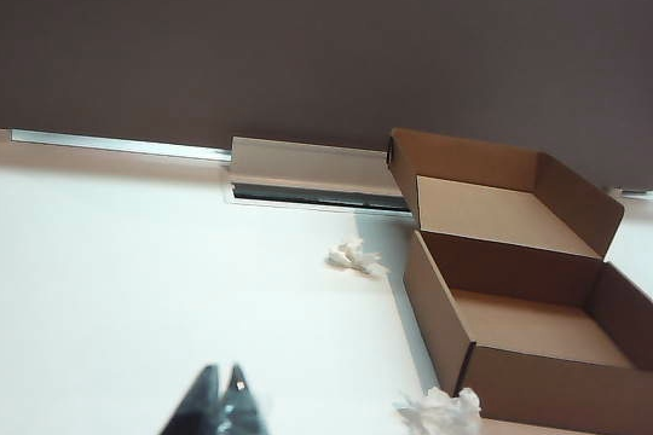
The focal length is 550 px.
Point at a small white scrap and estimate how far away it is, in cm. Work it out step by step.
Position in the image: (441, 422)
Edge pixels: (404, 421), (480, 421)
Apparent span = 480 - 404 = 76 px
Actual span ~ 5.4 cm
Distance from the camera = focal length * actual span / apparent span = 550 * 5.4 / 76 = 39.1 cm
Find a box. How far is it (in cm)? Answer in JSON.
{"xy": [533, 323], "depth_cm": 54.3}
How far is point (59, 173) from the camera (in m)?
0.707
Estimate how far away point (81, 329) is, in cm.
43.5
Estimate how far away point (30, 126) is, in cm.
77.7
